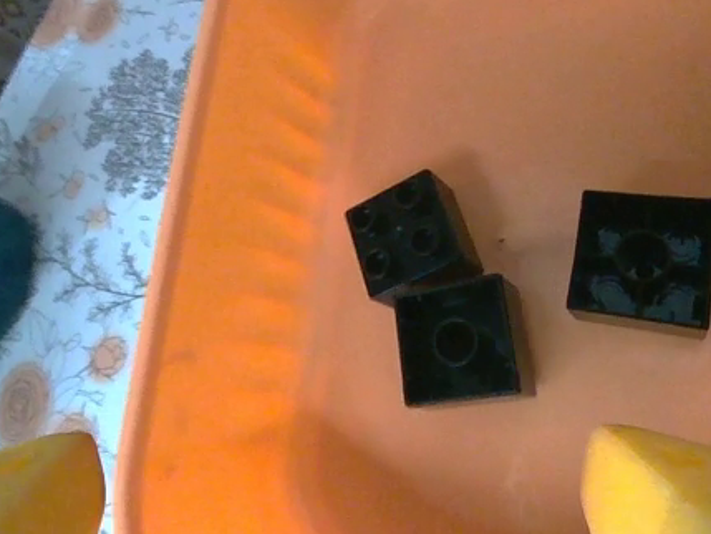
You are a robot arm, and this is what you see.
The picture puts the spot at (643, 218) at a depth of 16 centimeters.
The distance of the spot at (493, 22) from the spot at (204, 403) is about 16 centimeters.
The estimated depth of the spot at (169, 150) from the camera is 29 centimeters.
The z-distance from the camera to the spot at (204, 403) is 19 centimeters.
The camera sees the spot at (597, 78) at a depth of 20 centimeters.
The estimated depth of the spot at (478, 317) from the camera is 18 centimeters.
